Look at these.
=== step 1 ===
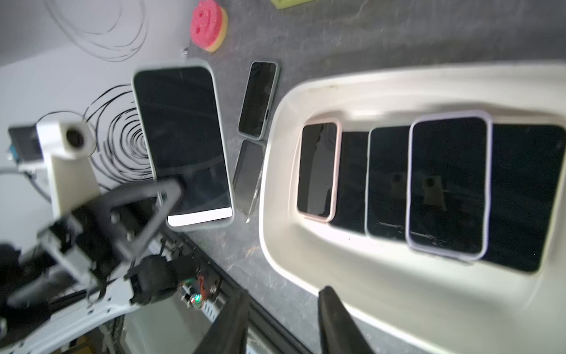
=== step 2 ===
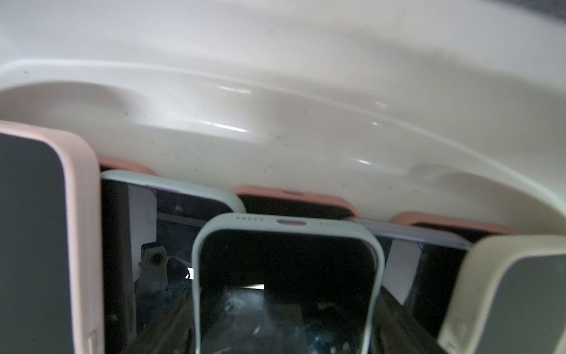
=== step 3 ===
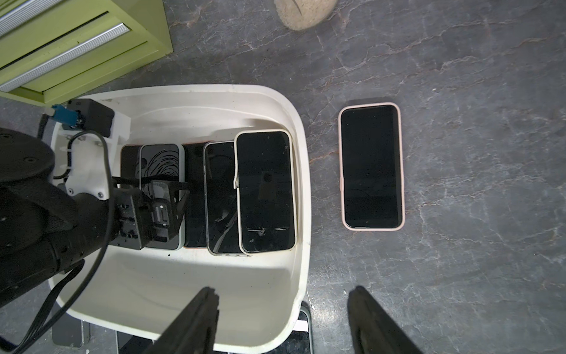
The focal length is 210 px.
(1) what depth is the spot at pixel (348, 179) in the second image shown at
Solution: about 120 mm
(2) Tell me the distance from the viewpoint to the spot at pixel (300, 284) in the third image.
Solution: about 220 mm
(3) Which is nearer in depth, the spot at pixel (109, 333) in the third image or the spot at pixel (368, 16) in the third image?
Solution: the spot at pixel (368, 16) in the third image
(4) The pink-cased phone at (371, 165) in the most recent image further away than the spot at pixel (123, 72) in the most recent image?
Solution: no
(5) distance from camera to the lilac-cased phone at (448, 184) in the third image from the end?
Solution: about 248 mm
